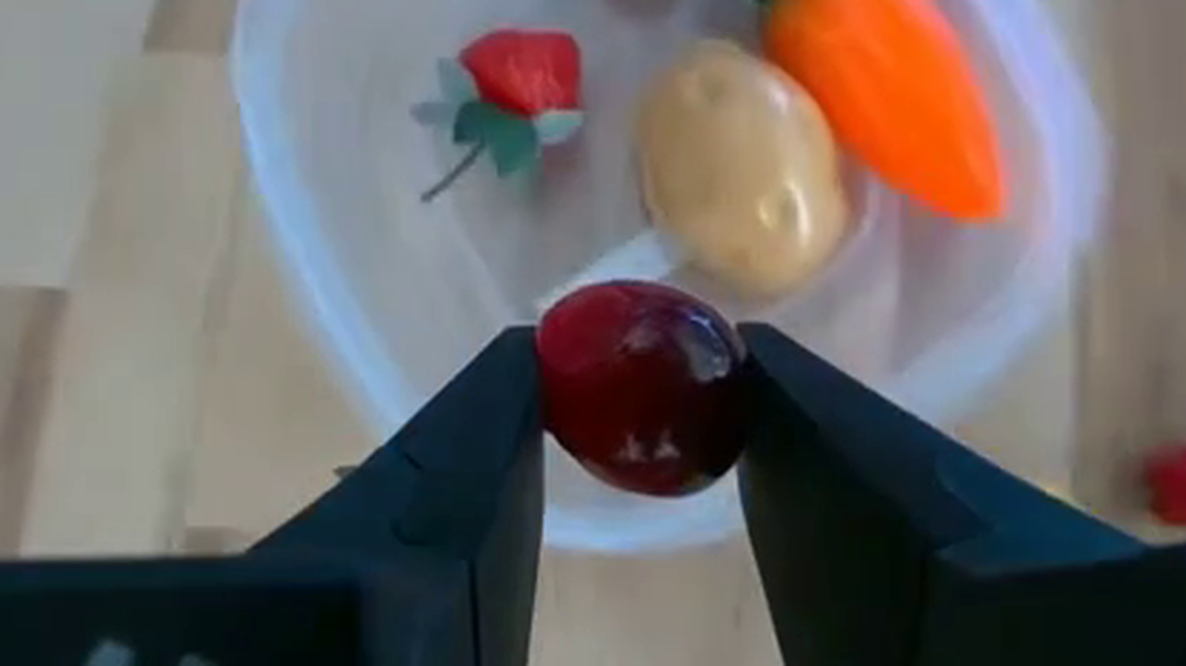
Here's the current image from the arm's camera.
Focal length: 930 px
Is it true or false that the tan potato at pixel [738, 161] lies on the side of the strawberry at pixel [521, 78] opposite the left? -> true
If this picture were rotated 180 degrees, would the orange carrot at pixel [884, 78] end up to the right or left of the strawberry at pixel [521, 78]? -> left
